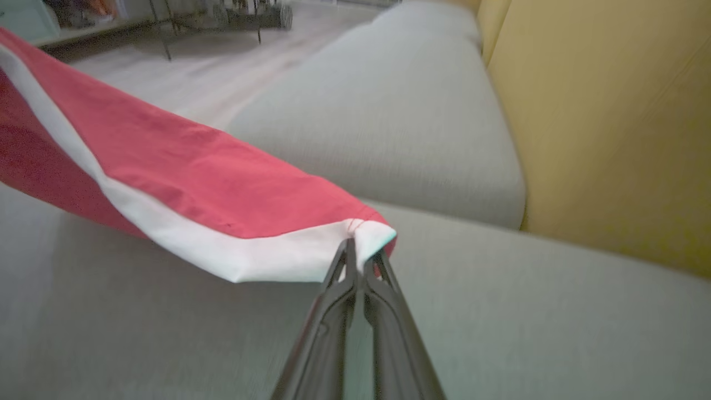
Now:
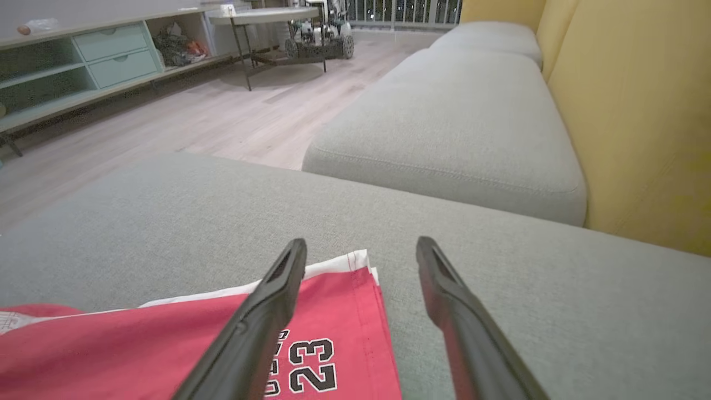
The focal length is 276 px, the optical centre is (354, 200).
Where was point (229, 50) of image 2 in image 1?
[143, 13]
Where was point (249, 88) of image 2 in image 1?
[168, 58]
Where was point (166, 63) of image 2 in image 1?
[62, 24]
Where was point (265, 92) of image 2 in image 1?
[188, 63]
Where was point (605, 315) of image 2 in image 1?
[554, 360]
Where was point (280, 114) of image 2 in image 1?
[205, 90]
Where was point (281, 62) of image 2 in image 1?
[208, 30]
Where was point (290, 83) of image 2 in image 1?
[219, 54]
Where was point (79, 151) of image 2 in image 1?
out of view
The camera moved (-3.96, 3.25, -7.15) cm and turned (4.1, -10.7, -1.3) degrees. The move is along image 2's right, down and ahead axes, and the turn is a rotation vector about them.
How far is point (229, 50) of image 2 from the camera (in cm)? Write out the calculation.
Match in image 1: (143, 13)
Lens distortion: too large to triangulate
Estimated depth ≈ 218.4 cm
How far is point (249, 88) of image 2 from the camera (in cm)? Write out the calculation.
Match in image 1: (168, 58)
Lens distortion: small
Corrected for the turn = (168, 58) rotated by (-4.1, 10.7, 1.3) degrees = (242, 91)
Shift in x = 242 − 249 = -7 px, too small to triangulate
Estimated depth ≈ 196.3 cm
